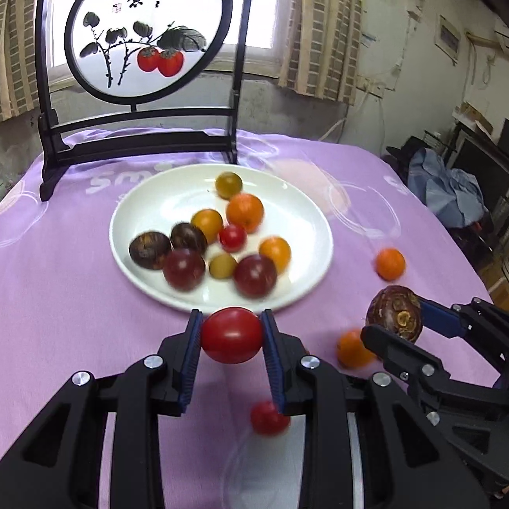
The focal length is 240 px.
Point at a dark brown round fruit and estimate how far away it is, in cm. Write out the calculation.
Pixel: (150, 248)
Opposite edges: (140, 266), (158, 231)
Apparent span = sqrt((158 - 140)**2 + (266 - 231)**2) = 39 px
Actual span ~ 4.0 cm
Distance from the camera = focal length * actual span / apparent span = 240 * 4.0 / 39 = 24.6 cm
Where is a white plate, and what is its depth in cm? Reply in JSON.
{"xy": [165, 200], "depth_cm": 31.6}
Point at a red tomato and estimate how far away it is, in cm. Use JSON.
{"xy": [230, 333], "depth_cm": 10.5}
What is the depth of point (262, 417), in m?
0.142
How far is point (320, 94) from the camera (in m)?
0.697
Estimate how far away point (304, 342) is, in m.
0.208
